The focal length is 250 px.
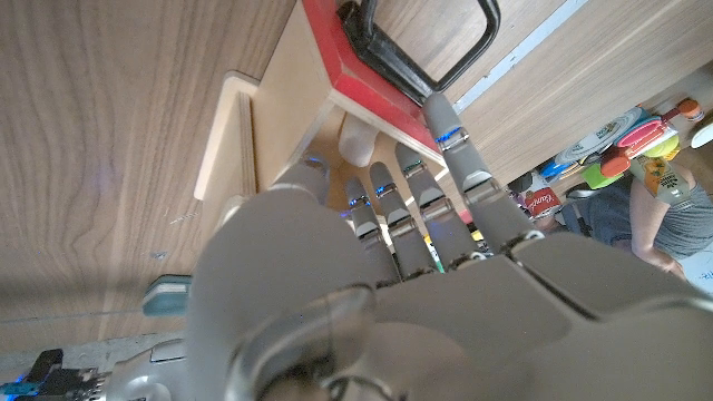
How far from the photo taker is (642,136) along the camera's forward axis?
523mm

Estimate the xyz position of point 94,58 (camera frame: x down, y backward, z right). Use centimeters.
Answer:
(-8.8, -15.4, -16.4)

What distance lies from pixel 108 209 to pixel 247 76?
0.22 meters

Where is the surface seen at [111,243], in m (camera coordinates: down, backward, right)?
(0.035, -0.308, -0.307)

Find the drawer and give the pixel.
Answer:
[291, 134]

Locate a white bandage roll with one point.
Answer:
(357,138)

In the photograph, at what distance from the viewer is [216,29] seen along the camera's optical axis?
0.16m

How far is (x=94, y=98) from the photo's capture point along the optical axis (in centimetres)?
17.2

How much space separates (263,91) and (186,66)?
0.170ft

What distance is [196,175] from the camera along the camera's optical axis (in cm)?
25.2

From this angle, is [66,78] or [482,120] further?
[482,120]

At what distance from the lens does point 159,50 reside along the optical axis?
15.9 centimetres

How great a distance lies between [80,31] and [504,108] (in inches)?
14.26

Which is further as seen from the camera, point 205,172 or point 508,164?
point 508,164

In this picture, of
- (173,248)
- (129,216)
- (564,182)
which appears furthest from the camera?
(564,182)

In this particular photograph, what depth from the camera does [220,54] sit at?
169 mm

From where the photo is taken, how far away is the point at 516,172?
436 millimetres

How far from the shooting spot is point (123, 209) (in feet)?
0.87

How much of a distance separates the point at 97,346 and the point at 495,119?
0.94 meters
